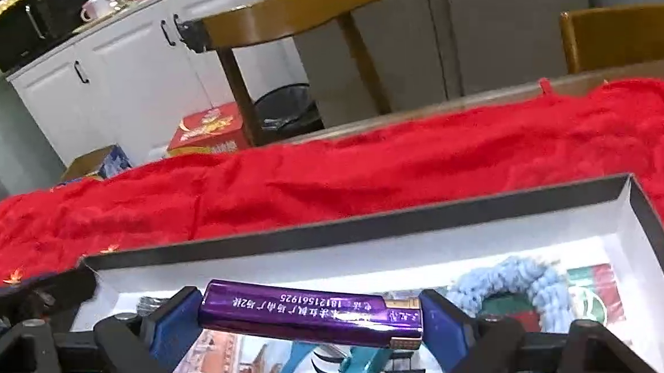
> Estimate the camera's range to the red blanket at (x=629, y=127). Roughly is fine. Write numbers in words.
twenty-two centimetres
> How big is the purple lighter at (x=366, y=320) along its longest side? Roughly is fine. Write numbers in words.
seven centimetres
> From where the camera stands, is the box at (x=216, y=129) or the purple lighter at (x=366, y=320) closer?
the purple lighter
